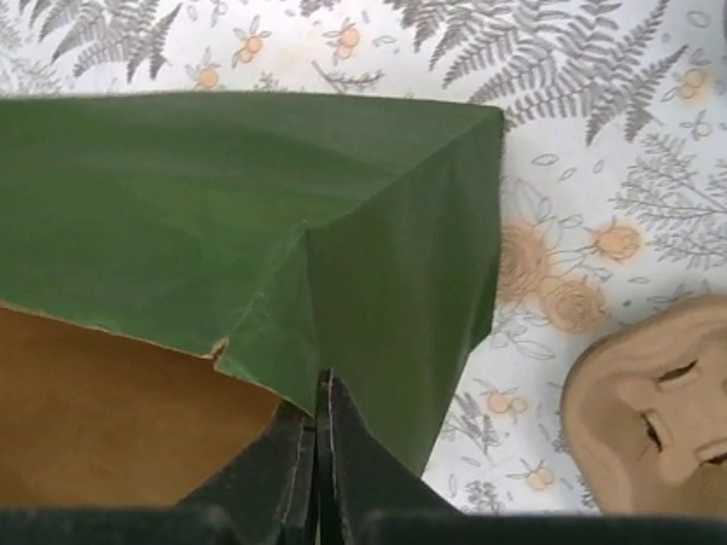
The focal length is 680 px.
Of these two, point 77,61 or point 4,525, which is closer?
point 4,525

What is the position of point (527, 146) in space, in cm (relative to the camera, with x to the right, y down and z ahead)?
(8.5, -6.5, 36.2)

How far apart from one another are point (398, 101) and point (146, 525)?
34.1 cm

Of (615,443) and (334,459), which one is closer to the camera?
(334,459)

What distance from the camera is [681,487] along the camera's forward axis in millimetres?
327

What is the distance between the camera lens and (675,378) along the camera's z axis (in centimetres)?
32.7

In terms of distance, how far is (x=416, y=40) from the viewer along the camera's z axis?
37.6 centimetres

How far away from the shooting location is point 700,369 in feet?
1.064

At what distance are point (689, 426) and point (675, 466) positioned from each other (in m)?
0.021

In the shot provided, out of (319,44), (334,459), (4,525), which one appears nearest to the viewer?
(4,525)

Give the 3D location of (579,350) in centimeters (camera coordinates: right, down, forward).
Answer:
(11.3, 4.1, 36.3)

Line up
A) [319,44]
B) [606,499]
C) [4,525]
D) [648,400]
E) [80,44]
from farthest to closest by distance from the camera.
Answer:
[80,44] → [319,44] → [648,400] → [606,499] → [4,525]

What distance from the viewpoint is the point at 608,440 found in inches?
12.27

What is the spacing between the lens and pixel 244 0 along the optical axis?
40.8 centimetres

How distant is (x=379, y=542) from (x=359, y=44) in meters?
0.381

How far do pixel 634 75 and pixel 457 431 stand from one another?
0.208 metres

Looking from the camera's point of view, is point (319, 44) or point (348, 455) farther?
point (319, 44)

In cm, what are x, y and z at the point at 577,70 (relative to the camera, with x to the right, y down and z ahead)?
(10.7, -10.1, 35.1)

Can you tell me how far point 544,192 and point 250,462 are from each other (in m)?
0.297

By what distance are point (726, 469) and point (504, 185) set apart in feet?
0.567

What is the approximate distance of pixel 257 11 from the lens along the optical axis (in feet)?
1.331

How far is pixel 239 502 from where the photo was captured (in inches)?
3.13

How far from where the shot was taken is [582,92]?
35.1 cm
